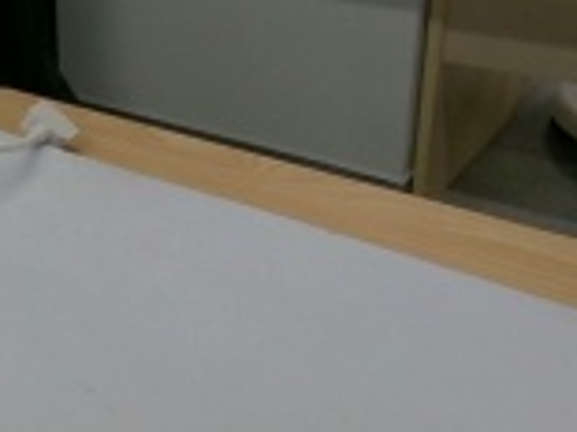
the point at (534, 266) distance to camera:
46.4cm
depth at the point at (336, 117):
158.2cm
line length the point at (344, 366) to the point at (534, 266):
15.1cm
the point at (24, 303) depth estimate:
40.2cm
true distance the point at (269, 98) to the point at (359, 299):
123.9cm
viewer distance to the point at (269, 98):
161.6cm
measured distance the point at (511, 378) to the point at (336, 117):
124.7cm
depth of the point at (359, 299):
40.9cm
